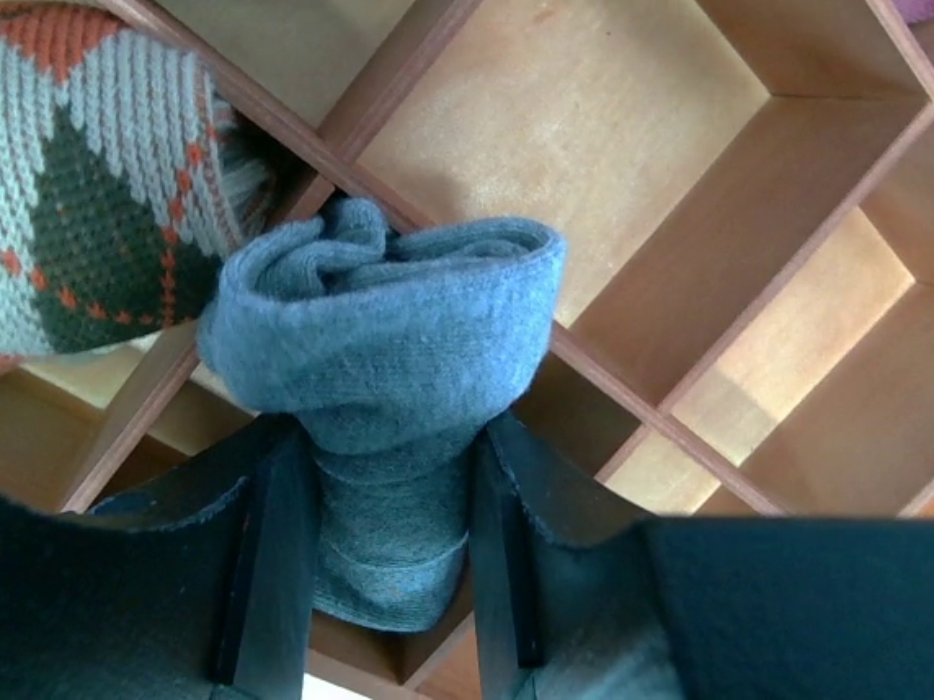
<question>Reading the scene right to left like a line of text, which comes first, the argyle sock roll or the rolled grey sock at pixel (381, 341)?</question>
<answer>the rolled grey sock</answer>
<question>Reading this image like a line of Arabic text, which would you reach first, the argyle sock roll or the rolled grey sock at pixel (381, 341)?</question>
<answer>the rolled grey sock</answer>
